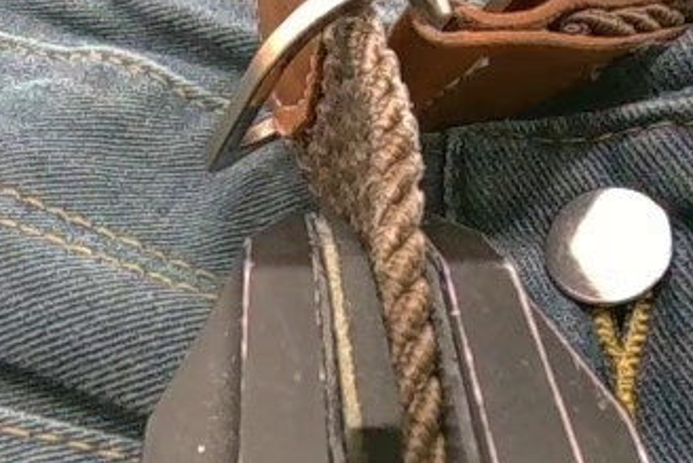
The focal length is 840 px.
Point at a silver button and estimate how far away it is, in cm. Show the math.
Location: (611, 246)
Edge pixels: (548, 246), (670, 246)
Apparent size = 670 - 548 = 122 px
Real size ≈ 1.5 cm
Distance = focal length * real size / apparent size = 840 * 1.5 / 122 = 10.3 cm
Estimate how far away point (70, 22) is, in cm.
16.4
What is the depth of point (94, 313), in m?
0.104
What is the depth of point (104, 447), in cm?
9.7
